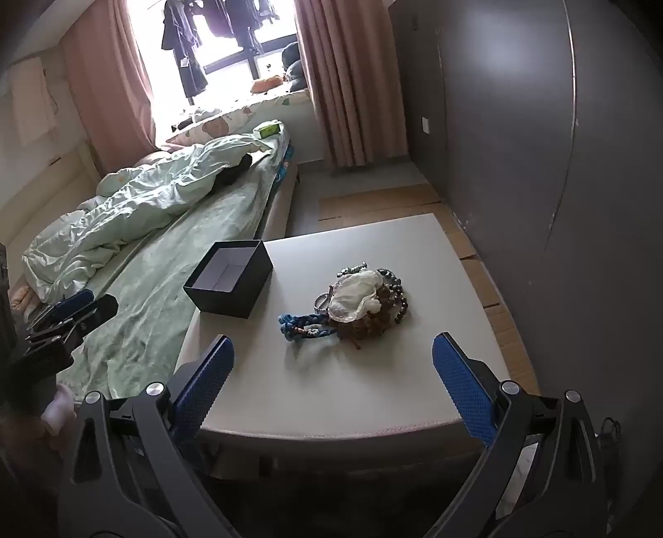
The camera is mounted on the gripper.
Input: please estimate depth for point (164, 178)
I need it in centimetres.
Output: 104.9 cm.
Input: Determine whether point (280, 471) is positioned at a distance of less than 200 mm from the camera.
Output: No.
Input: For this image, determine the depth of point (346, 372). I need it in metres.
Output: 0.274 m.
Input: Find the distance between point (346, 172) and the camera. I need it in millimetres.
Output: 1760 mm.
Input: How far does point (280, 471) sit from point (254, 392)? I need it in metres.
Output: 0.462 m.
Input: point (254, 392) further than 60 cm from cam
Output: No.
